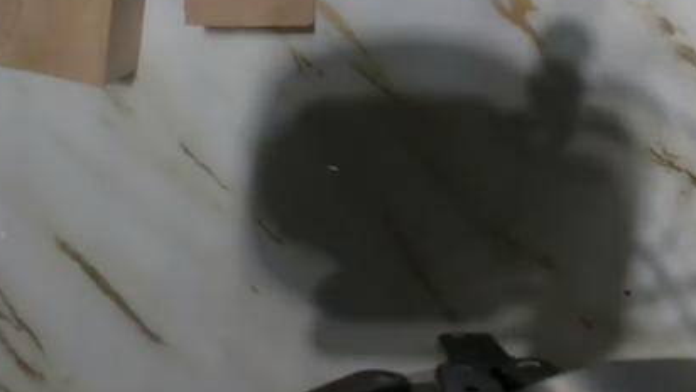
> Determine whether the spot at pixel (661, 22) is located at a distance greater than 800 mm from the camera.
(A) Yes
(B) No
(B) No
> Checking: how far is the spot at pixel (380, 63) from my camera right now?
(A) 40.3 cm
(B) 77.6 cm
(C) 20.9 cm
(A) 40.3 cm
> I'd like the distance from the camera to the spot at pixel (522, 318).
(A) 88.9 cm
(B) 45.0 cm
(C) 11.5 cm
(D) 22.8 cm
(B) 45.0 cm
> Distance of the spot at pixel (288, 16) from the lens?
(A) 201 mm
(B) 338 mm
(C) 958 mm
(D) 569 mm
(B) 338 mm
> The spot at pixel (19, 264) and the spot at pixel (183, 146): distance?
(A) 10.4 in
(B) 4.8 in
(B) 4.8 in
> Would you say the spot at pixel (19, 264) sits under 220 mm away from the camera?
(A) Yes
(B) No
(B) No
